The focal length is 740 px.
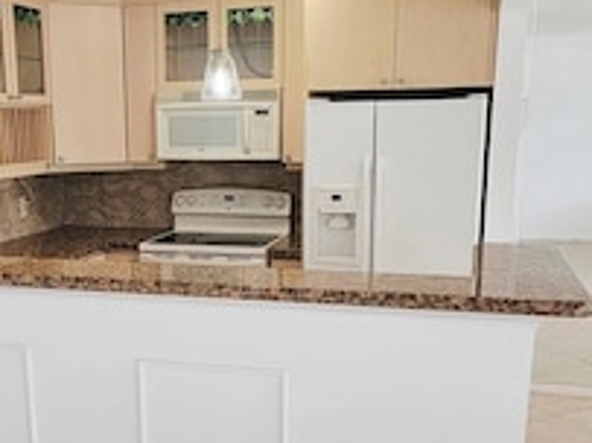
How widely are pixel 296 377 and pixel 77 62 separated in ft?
8.98

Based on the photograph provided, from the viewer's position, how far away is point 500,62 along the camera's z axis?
3.47 metres

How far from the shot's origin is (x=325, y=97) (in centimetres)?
374

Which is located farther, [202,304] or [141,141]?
[141,141]

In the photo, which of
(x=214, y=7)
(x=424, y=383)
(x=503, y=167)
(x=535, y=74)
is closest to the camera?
(x=424, y=383)

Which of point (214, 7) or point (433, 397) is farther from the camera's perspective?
point (214, 7)

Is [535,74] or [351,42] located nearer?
[351,42]

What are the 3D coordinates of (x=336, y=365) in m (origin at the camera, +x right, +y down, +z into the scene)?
(0.10, 0.41, 2.09)

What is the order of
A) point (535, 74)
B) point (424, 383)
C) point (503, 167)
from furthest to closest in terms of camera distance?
point (535, 74), point (503, 167), point (424, 383)

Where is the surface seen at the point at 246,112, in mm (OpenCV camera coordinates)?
(-290, -577, 4078)

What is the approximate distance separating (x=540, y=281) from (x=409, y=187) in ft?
4.84

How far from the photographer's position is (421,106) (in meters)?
3.47

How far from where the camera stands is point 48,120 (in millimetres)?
4137

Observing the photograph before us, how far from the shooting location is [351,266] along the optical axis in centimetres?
363

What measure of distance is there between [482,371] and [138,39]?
3057 mm

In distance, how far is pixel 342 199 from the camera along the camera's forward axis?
359 centimetres

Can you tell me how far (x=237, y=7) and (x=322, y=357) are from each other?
262cm

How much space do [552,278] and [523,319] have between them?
24 cm

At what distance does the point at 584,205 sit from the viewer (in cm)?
552

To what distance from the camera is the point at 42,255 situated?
3970 mm

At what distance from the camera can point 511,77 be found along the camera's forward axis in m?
3.44

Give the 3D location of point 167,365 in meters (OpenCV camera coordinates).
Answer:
(-0.40, 0.44, 2.20)

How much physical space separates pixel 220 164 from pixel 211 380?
2.61 meters
